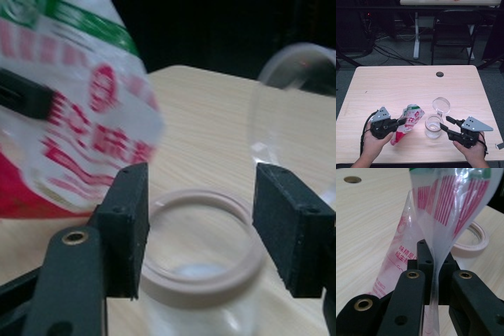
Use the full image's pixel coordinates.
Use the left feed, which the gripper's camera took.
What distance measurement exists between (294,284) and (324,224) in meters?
0.018

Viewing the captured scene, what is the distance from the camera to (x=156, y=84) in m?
0.653

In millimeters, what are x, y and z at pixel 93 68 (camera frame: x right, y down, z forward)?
(-48, -64, 196)

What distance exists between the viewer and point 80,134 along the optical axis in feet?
0.692

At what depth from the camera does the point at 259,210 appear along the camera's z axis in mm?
97

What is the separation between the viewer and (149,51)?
1537mm

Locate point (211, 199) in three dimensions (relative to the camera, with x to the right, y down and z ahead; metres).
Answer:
(0.028, 0.020, 0.194)

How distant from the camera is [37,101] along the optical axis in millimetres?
197

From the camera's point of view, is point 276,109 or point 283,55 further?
point 276,109

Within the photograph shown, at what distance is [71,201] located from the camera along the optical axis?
22.4cm

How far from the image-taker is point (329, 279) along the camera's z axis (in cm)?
7.0

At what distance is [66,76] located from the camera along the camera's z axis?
0.648 feet

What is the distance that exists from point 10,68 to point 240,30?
1.546 metres

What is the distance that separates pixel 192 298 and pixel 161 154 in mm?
287

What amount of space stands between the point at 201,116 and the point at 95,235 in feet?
1.488

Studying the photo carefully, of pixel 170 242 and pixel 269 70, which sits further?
pixel 170 242

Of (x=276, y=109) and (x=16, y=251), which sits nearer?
(x=276, y=109)
